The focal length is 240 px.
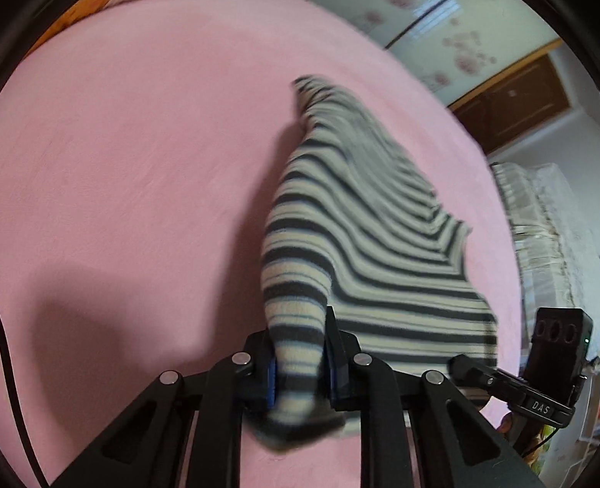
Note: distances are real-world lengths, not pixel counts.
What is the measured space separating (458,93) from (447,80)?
5.70 inches

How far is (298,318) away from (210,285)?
2.52 inches

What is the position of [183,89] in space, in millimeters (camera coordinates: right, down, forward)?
(-111, -150, 172)

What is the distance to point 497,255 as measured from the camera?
53.4 cm

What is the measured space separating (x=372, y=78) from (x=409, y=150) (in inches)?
9.28

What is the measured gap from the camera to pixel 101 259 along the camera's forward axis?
103 millimetres

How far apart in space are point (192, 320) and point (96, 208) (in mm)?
100

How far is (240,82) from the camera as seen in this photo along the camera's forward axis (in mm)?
211

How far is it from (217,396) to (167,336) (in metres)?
0.068

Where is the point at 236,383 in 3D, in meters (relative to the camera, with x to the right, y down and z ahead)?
(-0.022, 0.048, 0.070)

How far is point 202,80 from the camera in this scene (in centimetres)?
18.6

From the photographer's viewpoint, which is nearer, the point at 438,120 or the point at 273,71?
the point at 273,71

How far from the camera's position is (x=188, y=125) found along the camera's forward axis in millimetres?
162

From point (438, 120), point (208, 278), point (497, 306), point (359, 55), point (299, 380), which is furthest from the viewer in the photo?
point (438, 120)

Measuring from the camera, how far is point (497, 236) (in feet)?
1.955

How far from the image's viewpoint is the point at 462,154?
0.676 metres

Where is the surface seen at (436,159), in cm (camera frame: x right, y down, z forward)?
(30.8, -19.4, 44.9)

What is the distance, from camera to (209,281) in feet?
0.440

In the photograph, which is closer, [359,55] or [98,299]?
[98,299]

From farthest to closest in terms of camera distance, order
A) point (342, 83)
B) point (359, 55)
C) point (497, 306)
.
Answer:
point (359, 55), point (497, 306), point (342, 83)

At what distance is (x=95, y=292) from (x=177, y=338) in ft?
0.187

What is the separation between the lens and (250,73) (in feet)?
0.740

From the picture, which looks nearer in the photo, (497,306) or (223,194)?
(223,194)
